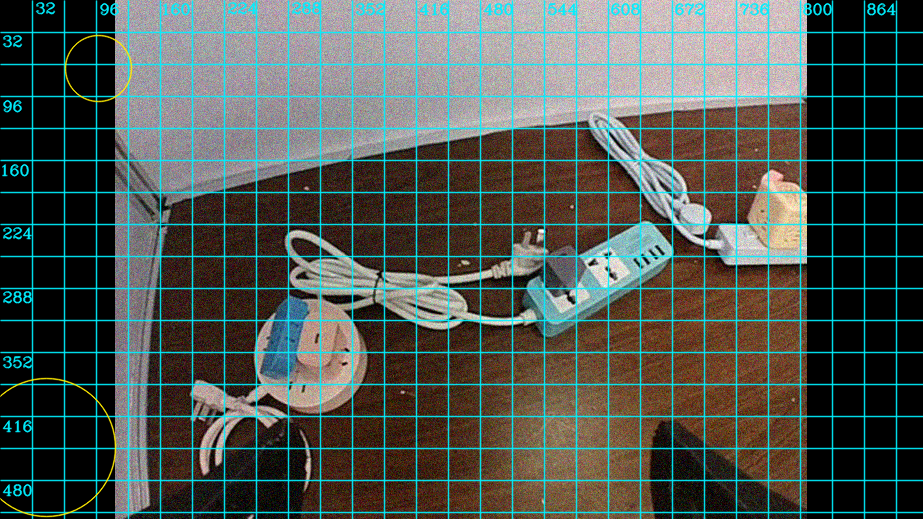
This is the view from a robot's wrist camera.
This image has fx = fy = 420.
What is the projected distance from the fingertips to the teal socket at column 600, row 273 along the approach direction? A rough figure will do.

0.27 m.

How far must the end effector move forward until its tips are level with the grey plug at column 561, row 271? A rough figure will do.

0.24 m.

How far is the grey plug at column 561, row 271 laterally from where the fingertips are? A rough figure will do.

Right 0.07 m.

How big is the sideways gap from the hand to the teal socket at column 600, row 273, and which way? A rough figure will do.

Right 0.11 m.

